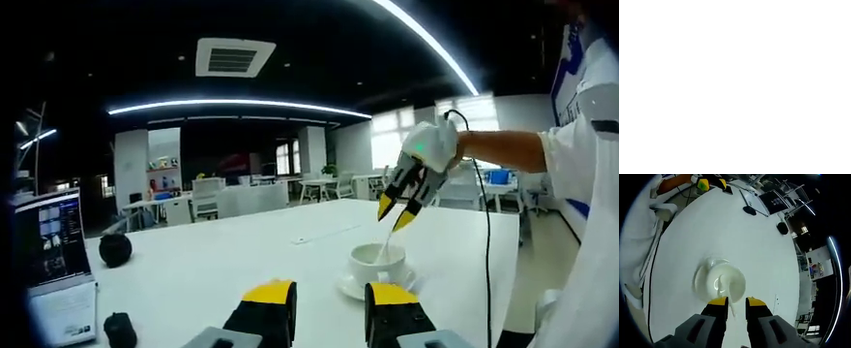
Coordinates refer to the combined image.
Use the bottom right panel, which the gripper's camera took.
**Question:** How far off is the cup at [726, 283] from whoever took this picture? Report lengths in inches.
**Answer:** 7 inches

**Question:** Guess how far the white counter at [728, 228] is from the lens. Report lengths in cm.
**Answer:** 30 centimetres

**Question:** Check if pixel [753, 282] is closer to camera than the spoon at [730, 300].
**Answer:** No

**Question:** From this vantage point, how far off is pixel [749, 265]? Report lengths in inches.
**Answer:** 12 inches

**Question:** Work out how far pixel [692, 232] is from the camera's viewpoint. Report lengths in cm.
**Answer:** 21 centimetres

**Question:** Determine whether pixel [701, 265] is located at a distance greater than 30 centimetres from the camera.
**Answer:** No

